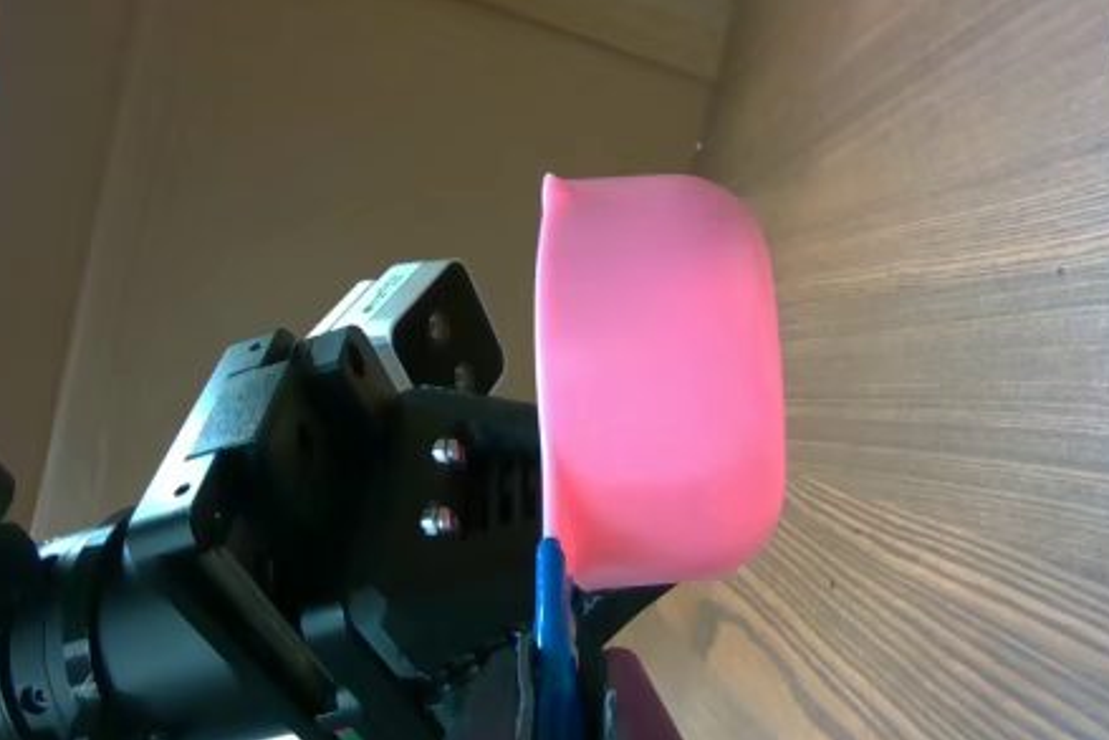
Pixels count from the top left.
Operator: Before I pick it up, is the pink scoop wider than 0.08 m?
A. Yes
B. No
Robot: B.
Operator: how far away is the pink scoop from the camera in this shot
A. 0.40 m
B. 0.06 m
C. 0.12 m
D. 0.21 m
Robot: C.
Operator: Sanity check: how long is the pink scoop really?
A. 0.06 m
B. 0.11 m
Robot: A.
